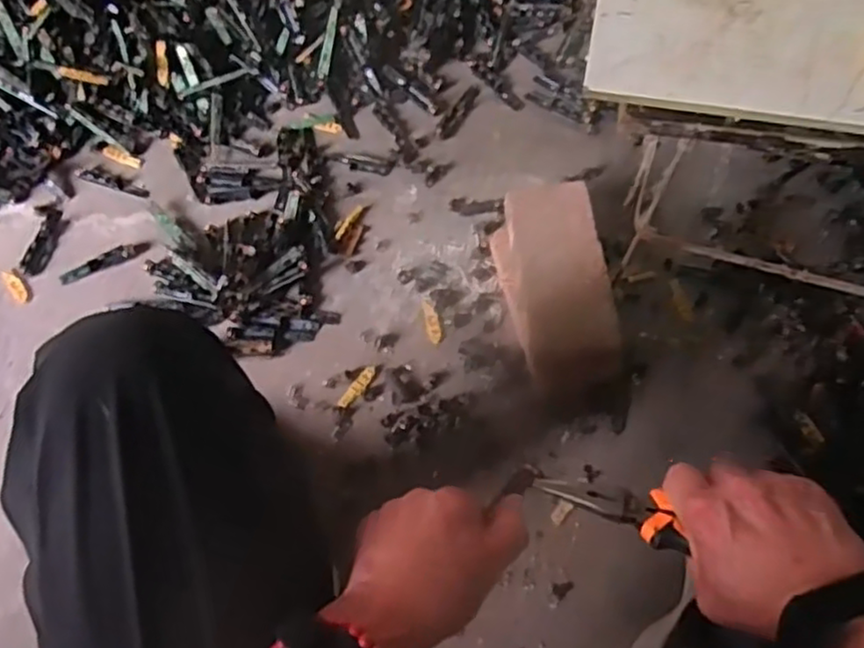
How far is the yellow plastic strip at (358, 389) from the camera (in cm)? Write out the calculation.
Endpoints: (373, 365), (341, 408)
True size ≈ 6.8 cm
Size in the image = √((373 − 341)² + (408 − 365)²) = 54 px
Focal length ≈ 700 px
Depth = focal length × true size / size in the image = 700 × 6.8 / 54 = 88.1 cm
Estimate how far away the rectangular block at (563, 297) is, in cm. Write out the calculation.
Endpoints: (530, 186), (581, 387)
True size ≈ 25.8 cm
Size in the image = √((581 − 530)² + (387 − 186)²) = 207 px
Depth = focal length × true size / size in the image = 700 × 25.8 / 207 = 87.2 cm
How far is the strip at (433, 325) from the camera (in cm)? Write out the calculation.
Endpoints: (427, 300), (437, 345)
True size ≈ 6.0 cm
Size in the image = √((437 − 427)² + (345 − 300)²) = 46 px
Depth = focal length × true size / size in the image = 700 × 6.0 / 46 = 91.3 cm
